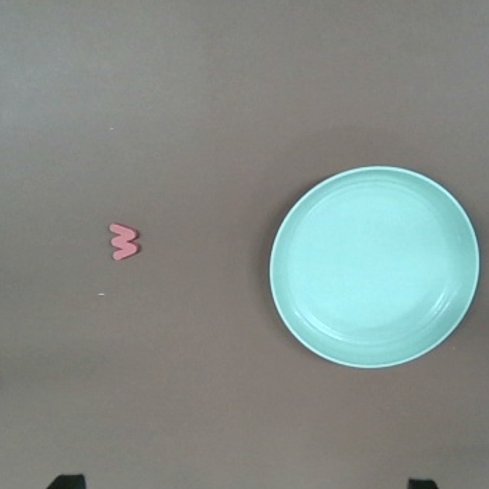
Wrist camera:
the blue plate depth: 0.533 m
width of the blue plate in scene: 0.197 m
